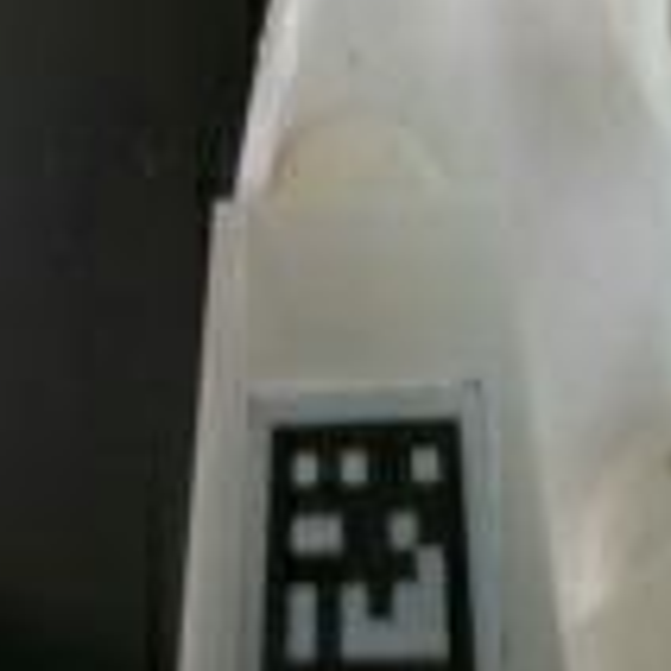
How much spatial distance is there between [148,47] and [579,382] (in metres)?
0.07

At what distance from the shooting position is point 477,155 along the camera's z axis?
0.15 metres

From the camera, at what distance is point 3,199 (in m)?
0.16

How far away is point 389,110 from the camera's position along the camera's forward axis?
0.14 meters

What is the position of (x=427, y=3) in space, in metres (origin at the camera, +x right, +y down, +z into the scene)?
(0.013, -0.027, 0.145)

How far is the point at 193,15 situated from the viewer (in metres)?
0.15

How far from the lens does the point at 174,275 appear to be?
16.1 cm

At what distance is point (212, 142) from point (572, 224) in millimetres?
56

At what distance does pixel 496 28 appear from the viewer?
0.487 feet

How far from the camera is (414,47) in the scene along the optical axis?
14.3 cm

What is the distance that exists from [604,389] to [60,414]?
89 mm

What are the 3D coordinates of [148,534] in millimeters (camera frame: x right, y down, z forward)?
(-32, 19, 171)

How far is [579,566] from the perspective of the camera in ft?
0.53

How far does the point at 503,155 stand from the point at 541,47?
0.41 inches

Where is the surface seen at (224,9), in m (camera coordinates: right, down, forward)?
(-0.017, -0.028, 0.151)

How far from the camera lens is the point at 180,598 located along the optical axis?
17.4cm

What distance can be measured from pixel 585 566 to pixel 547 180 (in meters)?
0.04
